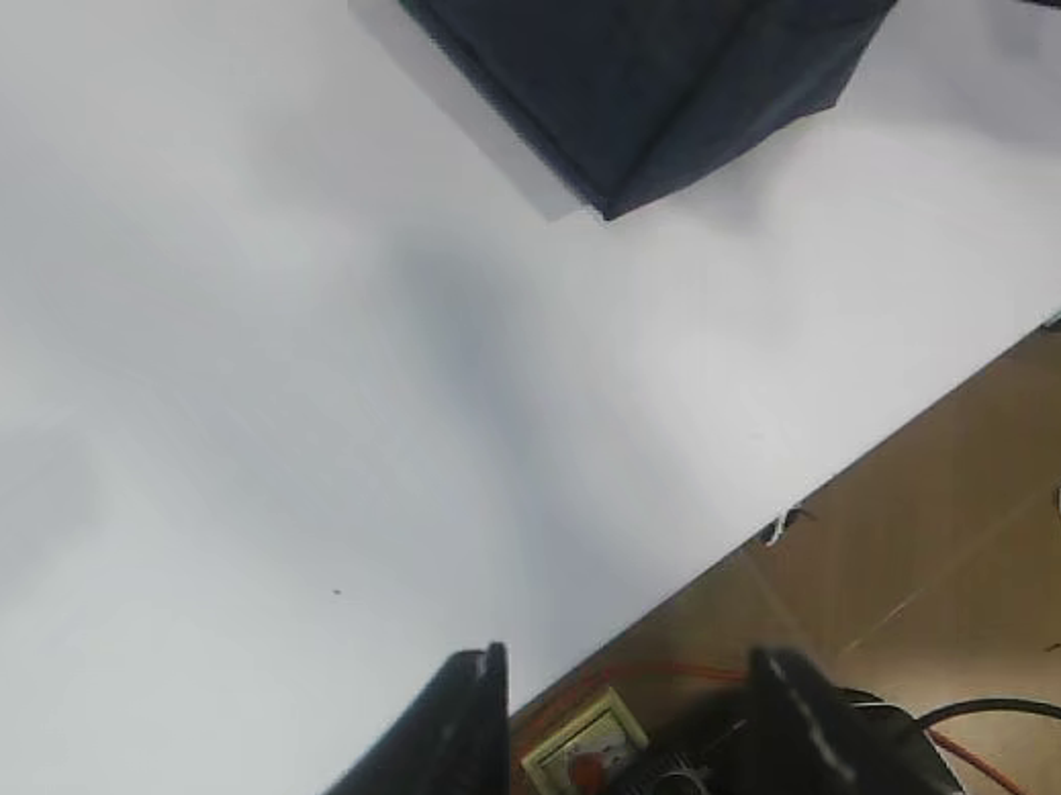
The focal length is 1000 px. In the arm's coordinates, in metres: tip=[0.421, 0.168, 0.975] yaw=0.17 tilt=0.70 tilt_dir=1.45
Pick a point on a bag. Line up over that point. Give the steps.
Bag: at (651, 84)
Going straight down, the gripper lands at: (470, 745)
Offset right in the image ≈ 0.037 m
Offset up in the image ≈ 0.184 m
Image right, in the arm's axes = (cos(yaw), sin(yaw)) = (cos(0.17), sin(0.17)) = (0.986, 0.169)
Image up, in the arm's axes = (-sin(yaw), cos(yaw)) = (-0.169, 0.986)
Move = offset right * image right + offset up * image up = 0.037 * (0.986, 0.169) + 0.184 * (-0.169, 0.986) = (0.005, 0.188) m
Goal = tip + move = (0.421, 0.168) + (0.005, 0.188) = (0.426, 0.356) m
Distance to move = sqrt(0.005^2 + 0.188^2) = 0.188 m
Lined up already (within 0.02 m)? 0.188 >= 0.02, so no
